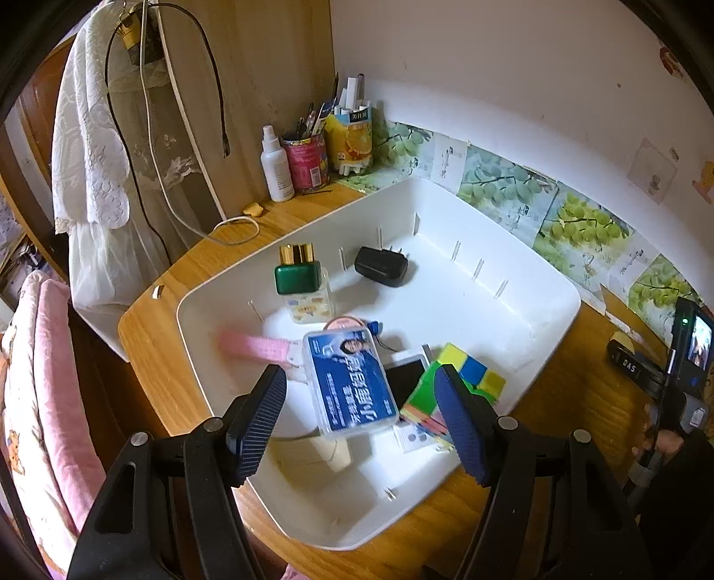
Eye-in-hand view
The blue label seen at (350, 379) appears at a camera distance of 20 cm.
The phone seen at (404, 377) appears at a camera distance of 23 cm.
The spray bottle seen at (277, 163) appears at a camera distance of 38 cm.
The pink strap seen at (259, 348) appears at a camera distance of 25 cm.
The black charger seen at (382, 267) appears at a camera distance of 31 cm.
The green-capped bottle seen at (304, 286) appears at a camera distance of 23 cm.
